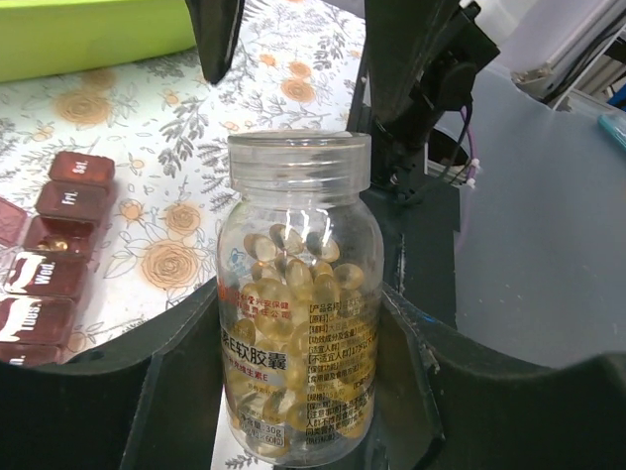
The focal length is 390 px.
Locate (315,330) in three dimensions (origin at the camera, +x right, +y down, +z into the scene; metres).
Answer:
(0.001, 0.024, 0.099)

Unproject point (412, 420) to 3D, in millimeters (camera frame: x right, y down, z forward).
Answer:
(22, 41, 86)

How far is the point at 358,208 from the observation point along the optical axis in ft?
0.35

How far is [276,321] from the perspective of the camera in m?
0.10

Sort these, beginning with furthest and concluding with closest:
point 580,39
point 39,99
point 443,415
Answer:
point 580,39
point 39,99
point 443,415

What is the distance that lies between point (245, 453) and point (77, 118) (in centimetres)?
29.6

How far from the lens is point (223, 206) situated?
1.064 feet

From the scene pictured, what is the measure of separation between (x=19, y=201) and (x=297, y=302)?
0.893ft

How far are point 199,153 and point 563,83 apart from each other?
0.59m

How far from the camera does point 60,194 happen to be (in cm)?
25.9

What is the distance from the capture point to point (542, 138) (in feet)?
1.86

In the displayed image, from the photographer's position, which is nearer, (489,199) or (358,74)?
(489,199)

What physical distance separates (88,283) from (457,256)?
318 millimetres

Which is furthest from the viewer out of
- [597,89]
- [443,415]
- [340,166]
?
[597,89]

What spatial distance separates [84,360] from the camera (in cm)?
6.9

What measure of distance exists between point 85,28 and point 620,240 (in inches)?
24.45

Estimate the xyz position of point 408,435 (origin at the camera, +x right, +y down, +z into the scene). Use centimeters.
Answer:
(2.2, 4.6, 8.9)

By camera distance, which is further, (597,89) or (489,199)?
(597,89)

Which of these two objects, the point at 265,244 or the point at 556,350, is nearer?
the point at 265,244

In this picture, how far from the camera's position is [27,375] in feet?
0.13

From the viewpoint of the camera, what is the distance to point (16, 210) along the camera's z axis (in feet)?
0.78

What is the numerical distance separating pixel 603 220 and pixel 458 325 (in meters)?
0.31

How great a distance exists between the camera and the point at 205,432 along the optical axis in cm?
10.7
